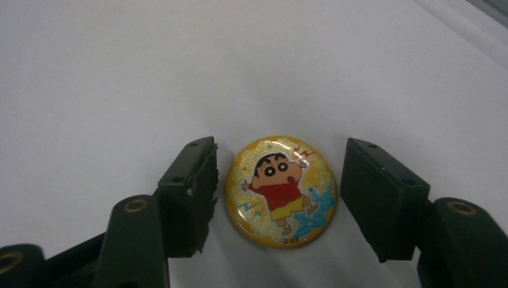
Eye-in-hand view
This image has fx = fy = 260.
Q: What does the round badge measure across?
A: 1.7in
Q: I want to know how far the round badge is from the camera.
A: 4.0in
